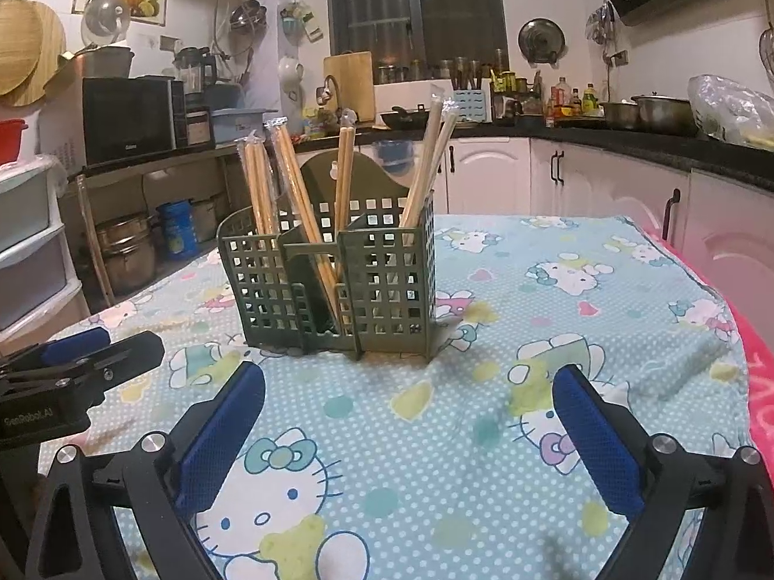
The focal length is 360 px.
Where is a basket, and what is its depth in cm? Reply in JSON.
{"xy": [384, 261], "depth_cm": 25.8}
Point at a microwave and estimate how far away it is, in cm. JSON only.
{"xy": [131, 132], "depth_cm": 77.6}
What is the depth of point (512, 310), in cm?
33.6
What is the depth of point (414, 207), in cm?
26.0
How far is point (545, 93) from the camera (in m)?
1.880
